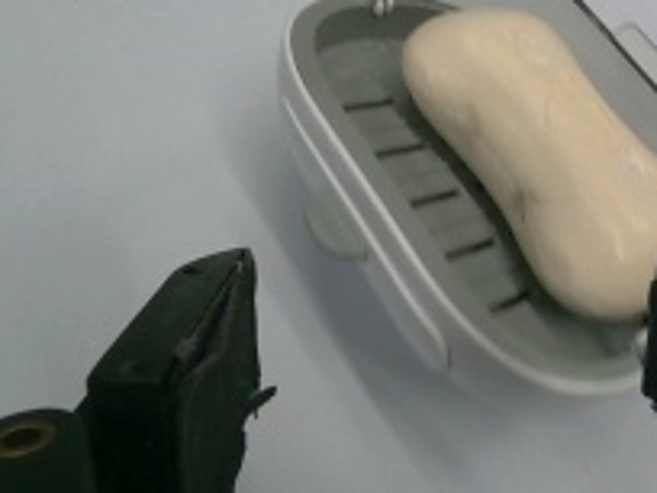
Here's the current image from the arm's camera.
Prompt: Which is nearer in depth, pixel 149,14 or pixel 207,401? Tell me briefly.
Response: Pixel 207,401, it seems.

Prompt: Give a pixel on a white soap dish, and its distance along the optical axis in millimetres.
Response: 349,172, 157 millimetres

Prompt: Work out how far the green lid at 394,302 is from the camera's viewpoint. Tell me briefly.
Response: I can't answer that: there isn't a green lid in the photo.

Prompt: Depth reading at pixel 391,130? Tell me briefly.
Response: The depth is 178 millimetres.

